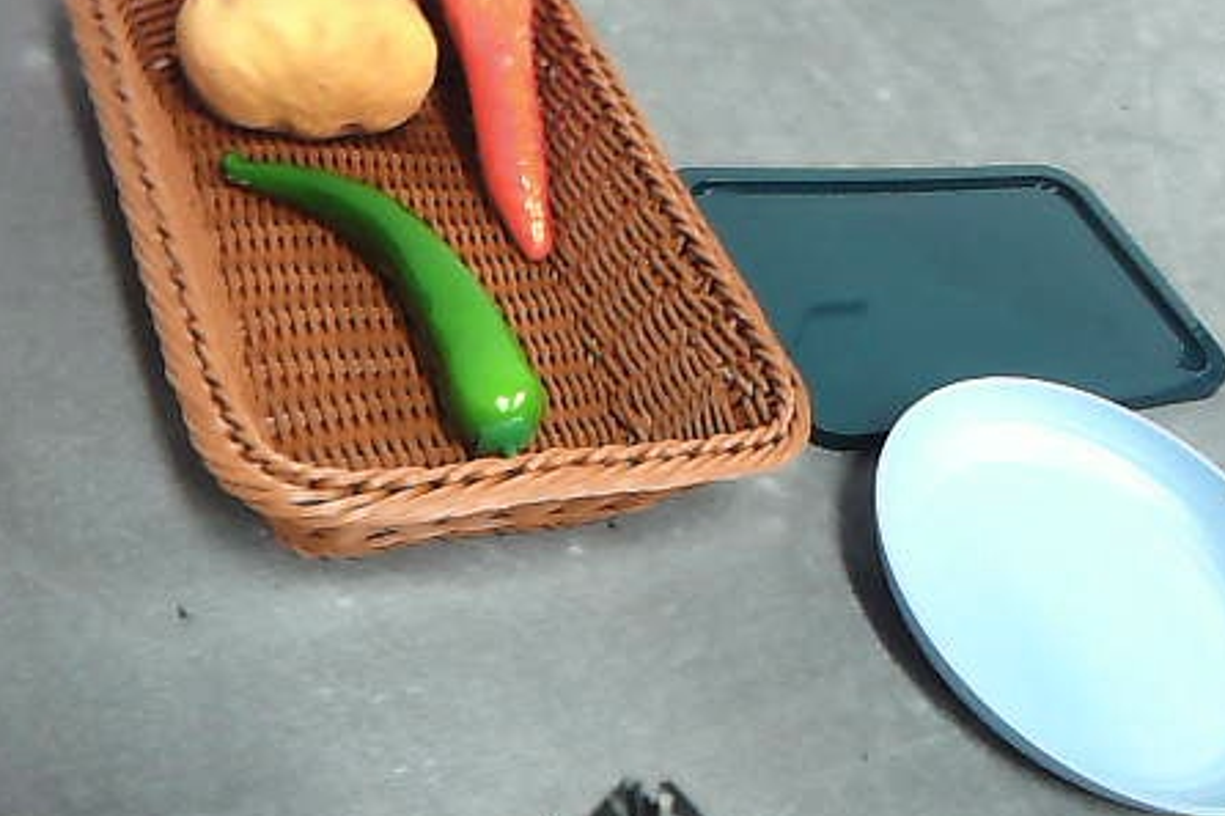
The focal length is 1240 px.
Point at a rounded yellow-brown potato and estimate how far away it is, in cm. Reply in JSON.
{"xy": [306, 42], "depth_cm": 44.4}
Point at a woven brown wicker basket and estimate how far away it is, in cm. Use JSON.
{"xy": [545, 468], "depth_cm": 35.6}
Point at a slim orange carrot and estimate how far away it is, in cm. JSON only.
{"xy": [498, 67], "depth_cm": 47.9}
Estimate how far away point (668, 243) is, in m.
0.45
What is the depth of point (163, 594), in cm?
36.5
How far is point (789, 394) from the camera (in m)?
0.41
